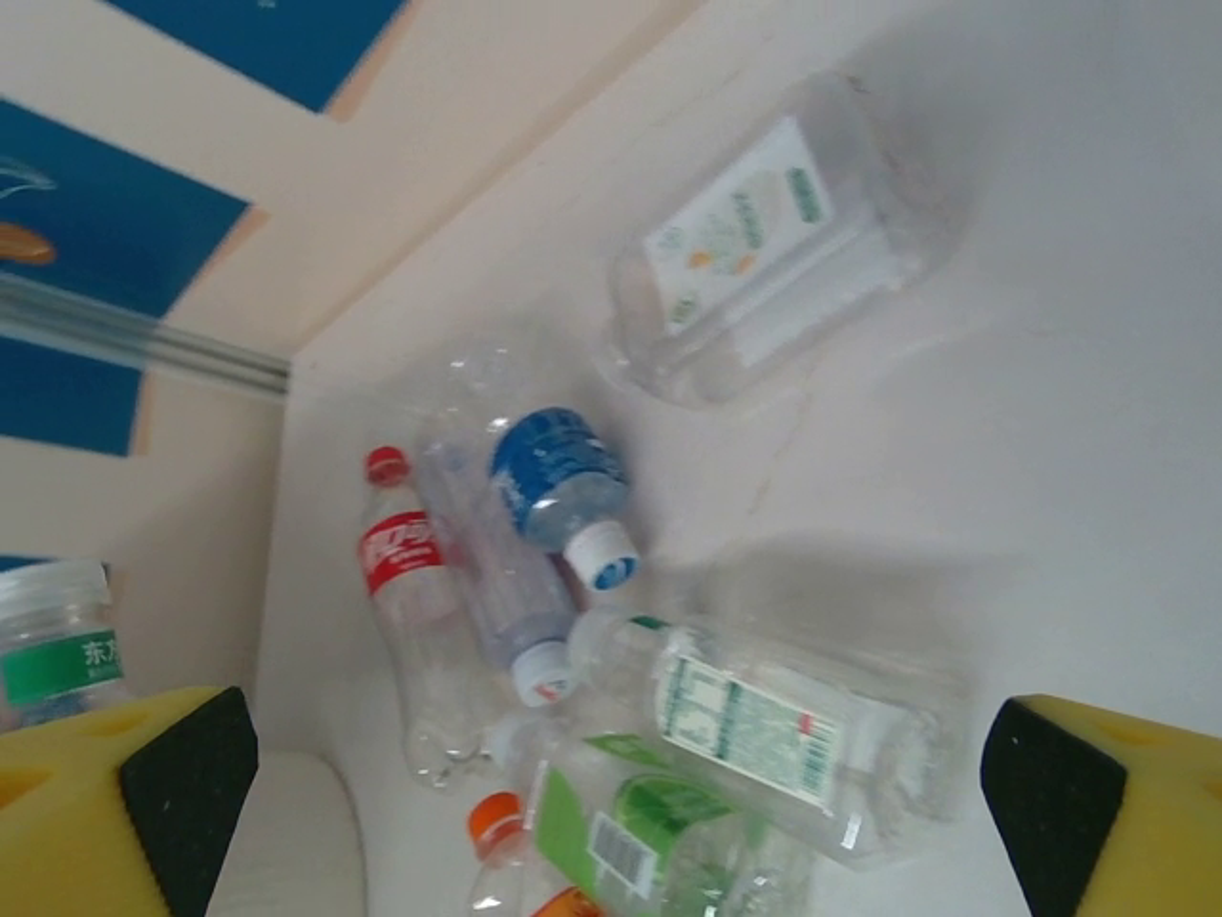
### The bottle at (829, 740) stays put; if you carried the orange cap at (493, 820) there, would you move it right or left across the image? Format: JSON
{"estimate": "right"}

### As the image shows it, is the orange cap at (493, 820) left or right of the green-white label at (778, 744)? Format: JSON
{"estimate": "left"}

### Is the green-white label skinnier than 2 in? Format: JSON
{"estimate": true}

### Would getting the orange cap at (493, 820) to the green-white label involve moving it closer to the camera or farther from the camera? Format: JSON
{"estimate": "closer"}

### To end up at the orange cap at (493, 820), does the bottle have to move farther from the camera or closer to it? Format: JSON
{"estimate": "farther"}

